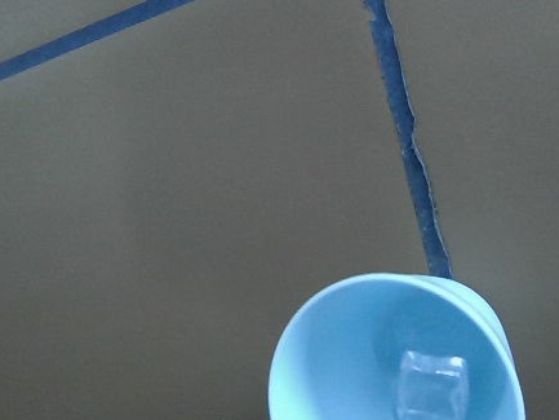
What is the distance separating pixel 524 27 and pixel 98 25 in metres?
0.22

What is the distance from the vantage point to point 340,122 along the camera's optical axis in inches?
10.56

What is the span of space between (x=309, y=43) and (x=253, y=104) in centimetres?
3.9

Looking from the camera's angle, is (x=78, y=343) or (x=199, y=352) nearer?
(x=199, y=352)

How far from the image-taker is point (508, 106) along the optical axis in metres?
0.24

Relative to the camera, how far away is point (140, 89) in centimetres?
31.2

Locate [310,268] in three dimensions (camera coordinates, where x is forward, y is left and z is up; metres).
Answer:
(0.275, -0.014, -0.027)

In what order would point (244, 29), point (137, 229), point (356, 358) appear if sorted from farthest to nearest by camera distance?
point (137, 229) → point (244, 29) → point (356, 358)

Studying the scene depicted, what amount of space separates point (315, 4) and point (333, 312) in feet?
0.48

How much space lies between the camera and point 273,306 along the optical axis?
0.929 feet

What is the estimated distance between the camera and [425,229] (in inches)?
9.98

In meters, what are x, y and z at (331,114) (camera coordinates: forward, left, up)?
(0.270, -0.024, 0.044)

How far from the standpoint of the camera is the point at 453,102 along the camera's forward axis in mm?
248

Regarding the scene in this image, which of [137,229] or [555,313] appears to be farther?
[137,229]

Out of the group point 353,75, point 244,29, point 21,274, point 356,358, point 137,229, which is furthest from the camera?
point 21,274

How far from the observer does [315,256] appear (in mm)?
274

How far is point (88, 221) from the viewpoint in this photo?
32.7 centimetres

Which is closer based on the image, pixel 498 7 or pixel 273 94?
pixel 498 7

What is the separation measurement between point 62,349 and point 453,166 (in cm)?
22.8

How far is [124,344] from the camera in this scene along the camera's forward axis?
1.042 ft

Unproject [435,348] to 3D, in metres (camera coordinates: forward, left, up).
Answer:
(0.239, -0.062, -0.055)

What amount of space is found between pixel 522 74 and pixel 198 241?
0.553 ft

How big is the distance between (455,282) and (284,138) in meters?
0.10
